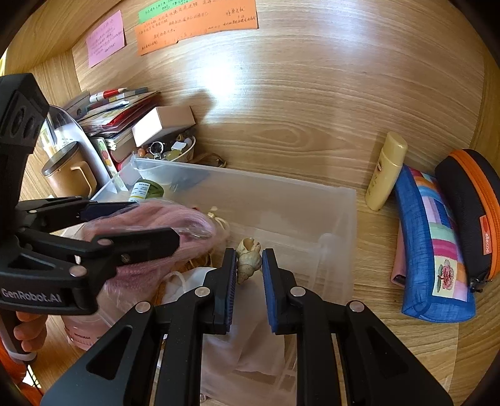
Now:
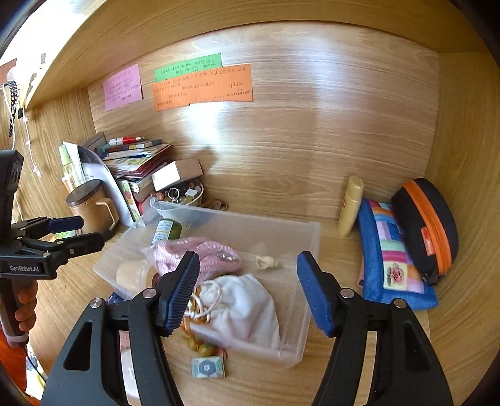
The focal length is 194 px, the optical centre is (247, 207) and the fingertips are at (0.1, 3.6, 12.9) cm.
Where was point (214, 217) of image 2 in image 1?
[208, 177]
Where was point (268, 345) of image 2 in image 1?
[267, 369]
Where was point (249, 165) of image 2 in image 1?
[254, 111]
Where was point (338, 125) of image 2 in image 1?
[371, 64]
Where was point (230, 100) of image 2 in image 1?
[228, 30]
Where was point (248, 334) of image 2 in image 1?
[238, 358]
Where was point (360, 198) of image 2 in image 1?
[401, 161]
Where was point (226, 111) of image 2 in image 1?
[223, 43]
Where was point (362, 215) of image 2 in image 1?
[402, 184]
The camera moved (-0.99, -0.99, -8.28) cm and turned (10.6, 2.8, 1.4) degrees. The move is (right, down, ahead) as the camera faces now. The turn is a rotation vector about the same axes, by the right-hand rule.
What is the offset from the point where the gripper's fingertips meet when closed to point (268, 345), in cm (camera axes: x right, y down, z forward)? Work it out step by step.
In image 1: (267, 369)
Lens distortion: too large to triangulate
Depth ~ 16.2 cm
Right of the camera ~ 2.2 cm
Down from the camera ~ 14.2 cm
Offset = (right, down, depth) - fingertips = (2.2, 14.2, 16.2) - (0.1, 3.6, 12.9) = (2.1, 10.6, 3.3) cm
If I closed now, would that point be between the fingertips? no
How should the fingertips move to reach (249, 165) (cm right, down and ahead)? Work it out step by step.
In image 1: (254, 111)
Lens distortion: too large to triangulate
Depth ~ 34.1 cm
Right of the camera = (x - centre x) * depth / focal length = (249 - 247) * 34.1 / 194 = 0.4 cm
Down from the camera = (y - centre y) * depth / focal length = (165 - 207) * 34.1 / 194 = -7.4 cm
Offset = (right, down, depth) - fingertips = (0.4, -7.4, 34.1) - (0.1, 3.6, 12.9) = (0.3, -11.0, 21.2) cm
If I closed now, would that point be between the fingertips? no
